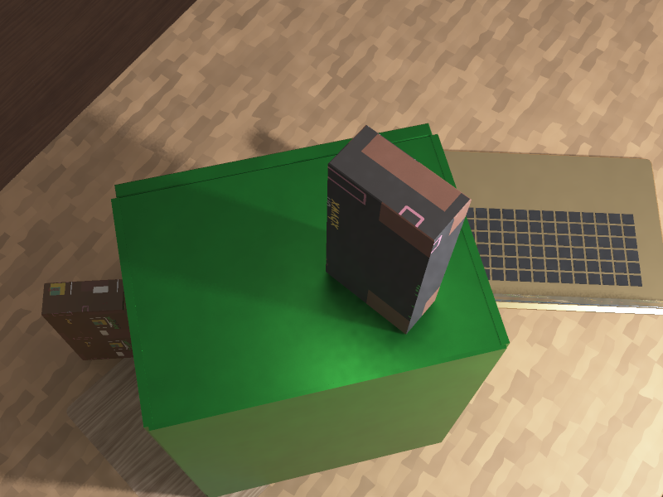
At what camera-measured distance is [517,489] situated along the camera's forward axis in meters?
1.008

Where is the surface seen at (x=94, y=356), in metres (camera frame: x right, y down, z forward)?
(-0.310, 0.141, 1.057)

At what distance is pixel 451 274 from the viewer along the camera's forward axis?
2.292ft

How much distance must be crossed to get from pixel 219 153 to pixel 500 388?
52.8 cm

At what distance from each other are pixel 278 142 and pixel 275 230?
1.712 feet

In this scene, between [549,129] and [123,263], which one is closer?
[123,263]

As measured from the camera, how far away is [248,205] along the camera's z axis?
28.49 inches

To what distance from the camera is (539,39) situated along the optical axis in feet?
4.271

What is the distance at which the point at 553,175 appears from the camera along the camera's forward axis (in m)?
1.183

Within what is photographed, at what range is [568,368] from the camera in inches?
42.31

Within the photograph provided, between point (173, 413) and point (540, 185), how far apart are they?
71.9 cm

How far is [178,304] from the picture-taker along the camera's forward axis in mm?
684

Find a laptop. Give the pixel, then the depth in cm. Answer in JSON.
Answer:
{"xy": [565, 230], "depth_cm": 114.4}

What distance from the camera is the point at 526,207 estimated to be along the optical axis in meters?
1.160

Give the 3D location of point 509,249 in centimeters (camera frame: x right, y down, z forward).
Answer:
(24.9, 0.2, 113.1)

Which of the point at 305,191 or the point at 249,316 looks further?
the point at 305,191

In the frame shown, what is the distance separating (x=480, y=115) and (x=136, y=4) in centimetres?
137.6

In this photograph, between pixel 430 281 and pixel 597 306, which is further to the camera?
pixel 597 306
